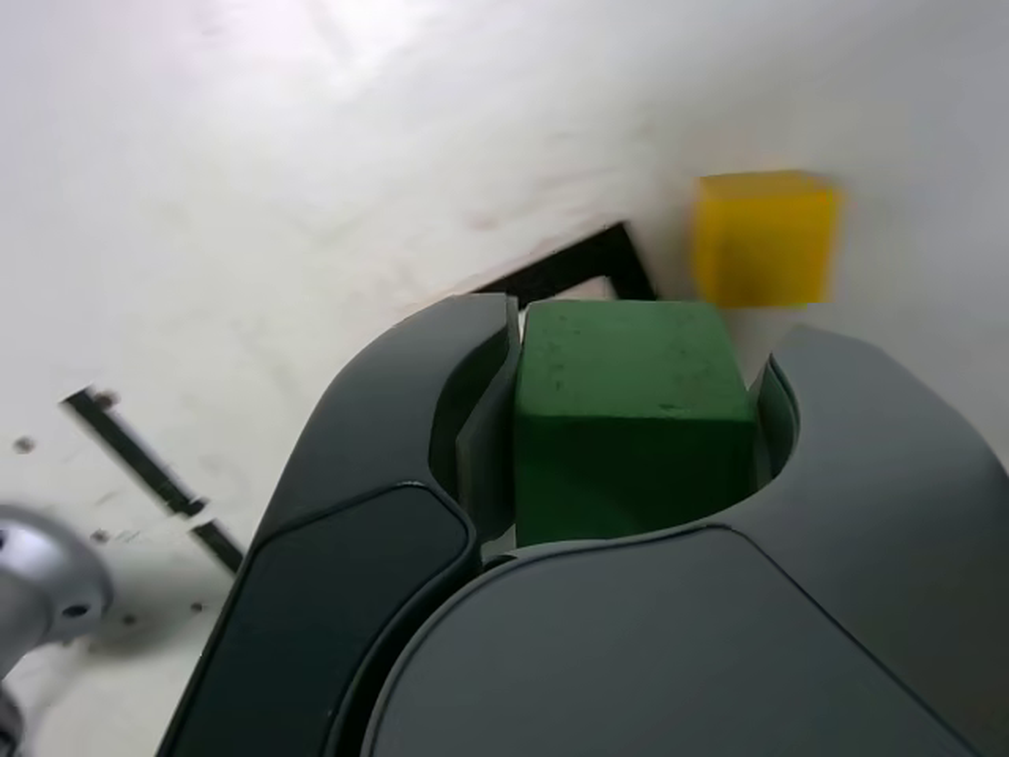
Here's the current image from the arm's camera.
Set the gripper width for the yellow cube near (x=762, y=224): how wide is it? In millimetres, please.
47mm
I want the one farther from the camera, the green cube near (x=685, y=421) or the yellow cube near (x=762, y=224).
The yellow cube is further away.
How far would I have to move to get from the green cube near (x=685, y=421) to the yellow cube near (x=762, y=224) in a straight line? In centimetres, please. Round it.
My estimate is 13cm.
